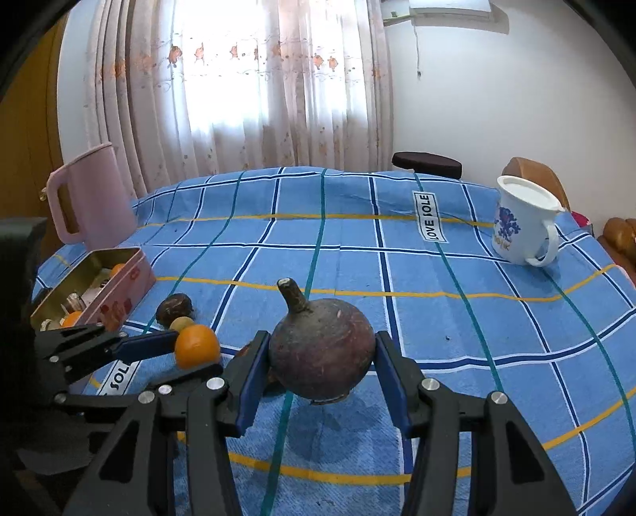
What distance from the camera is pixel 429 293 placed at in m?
0.22

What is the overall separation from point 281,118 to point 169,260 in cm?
123.9

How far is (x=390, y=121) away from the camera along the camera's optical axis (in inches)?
76.76

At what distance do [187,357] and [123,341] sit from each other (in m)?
0.05

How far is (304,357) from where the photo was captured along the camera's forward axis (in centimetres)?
9.2

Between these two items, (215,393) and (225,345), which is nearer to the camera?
(215,393)

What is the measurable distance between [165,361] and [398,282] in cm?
22.8

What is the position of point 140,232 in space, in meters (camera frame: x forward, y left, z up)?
(0.391, 0.365, 0.082)

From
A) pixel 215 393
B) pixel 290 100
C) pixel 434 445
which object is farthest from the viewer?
pixel 290 100

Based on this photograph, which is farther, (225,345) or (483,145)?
(483,145)

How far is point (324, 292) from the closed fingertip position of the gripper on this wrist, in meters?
0.10

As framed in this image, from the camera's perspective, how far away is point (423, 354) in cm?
16.1

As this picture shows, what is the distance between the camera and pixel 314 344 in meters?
0.09

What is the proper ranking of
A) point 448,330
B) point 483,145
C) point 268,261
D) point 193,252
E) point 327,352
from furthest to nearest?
point 483,145
point 193,252
point 268,261
point 448,330
point 327,352

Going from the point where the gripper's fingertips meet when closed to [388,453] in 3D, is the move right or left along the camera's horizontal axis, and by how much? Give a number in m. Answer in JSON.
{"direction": "right", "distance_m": 0.038}

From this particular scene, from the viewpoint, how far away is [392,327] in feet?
0.61

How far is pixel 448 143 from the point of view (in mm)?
1842

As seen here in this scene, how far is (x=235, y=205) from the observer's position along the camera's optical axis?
38.7cm

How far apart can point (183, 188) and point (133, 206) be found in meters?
0.20

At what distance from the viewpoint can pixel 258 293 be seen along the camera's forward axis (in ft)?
0.76

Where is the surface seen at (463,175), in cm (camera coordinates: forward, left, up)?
(190.4, -136.5, 93.6)

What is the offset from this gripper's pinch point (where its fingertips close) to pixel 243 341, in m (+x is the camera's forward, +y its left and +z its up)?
(0.055, 0.063, -0.019)

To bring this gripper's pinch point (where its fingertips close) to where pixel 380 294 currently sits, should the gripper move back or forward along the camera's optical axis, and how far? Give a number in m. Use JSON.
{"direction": "forward", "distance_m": 0.090}

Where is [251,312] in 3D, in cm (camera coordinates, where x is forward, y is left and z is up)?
(21.1, 6.2, -3.5)

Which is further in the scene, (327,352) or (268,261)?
(268,261)

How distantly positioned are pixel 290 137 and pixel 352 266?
1302 mm

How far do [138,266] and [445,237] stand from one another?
0.40 metres
